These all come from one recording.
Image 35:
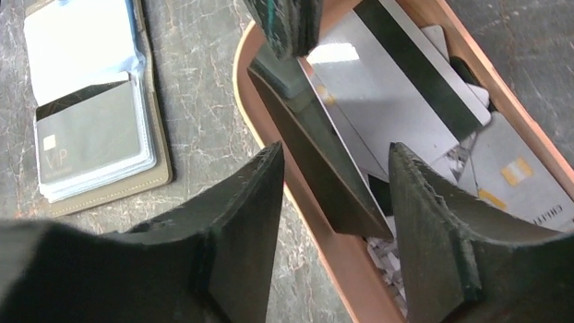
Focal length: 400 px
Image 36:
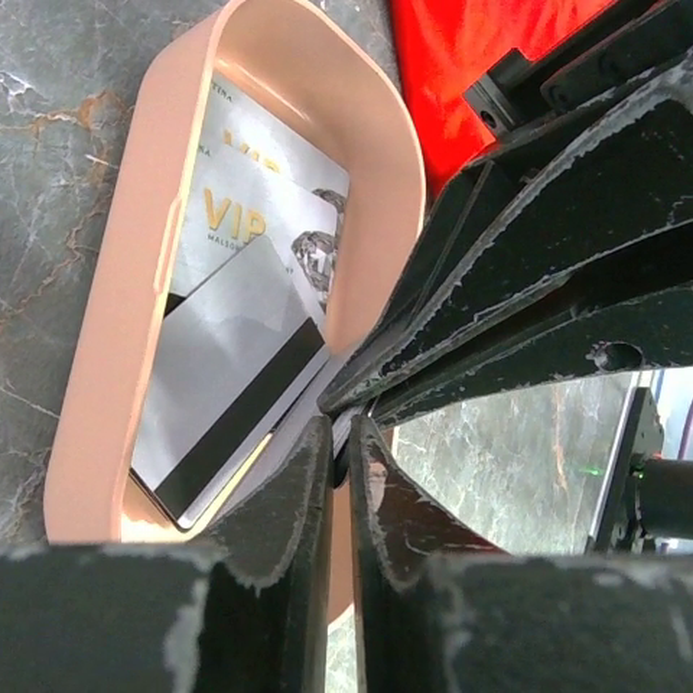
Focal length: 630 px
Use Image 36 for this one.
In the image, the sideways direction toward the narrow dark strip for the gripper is left.
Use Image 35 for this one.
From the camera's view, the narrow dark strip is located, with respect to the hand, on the right.
